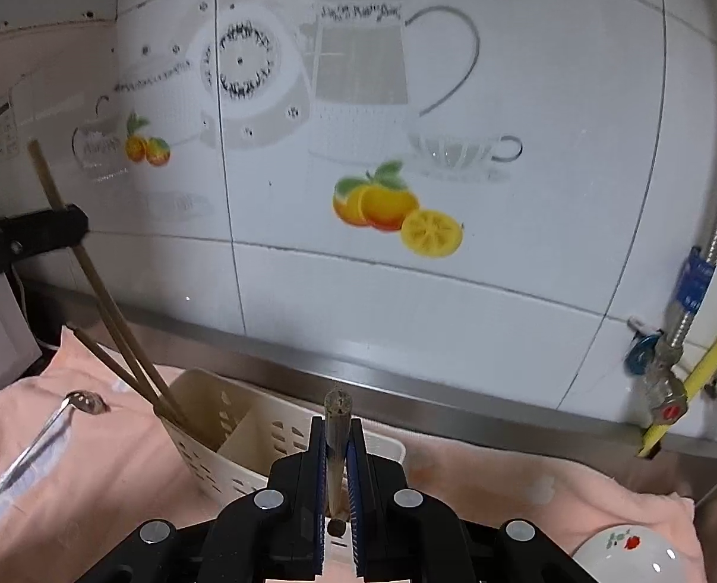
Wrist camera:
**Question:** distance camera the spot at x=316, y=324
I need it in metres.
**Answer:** 0.340 m

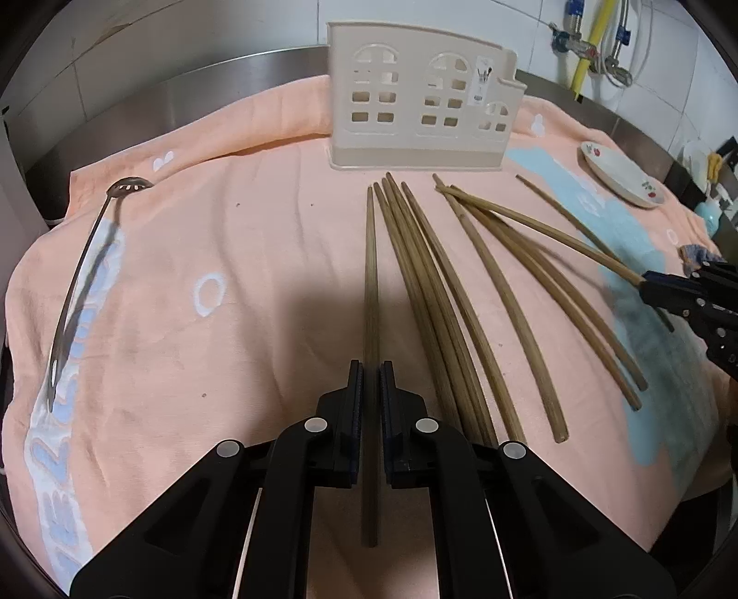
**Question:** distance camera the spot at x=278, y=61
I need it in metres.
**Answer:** 0.218 m

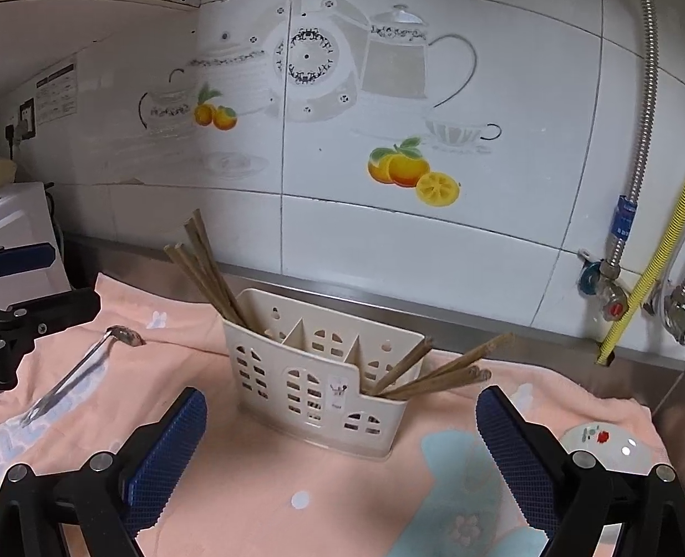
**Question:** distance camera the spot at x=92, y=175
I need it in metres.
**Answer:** 0.454 m

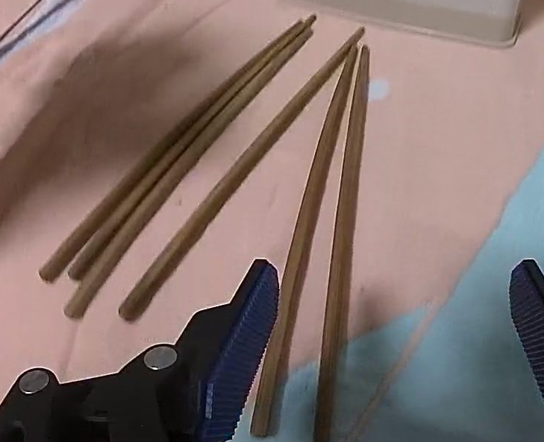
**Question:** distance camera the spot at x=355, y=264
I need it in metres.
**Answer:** 0.194 m

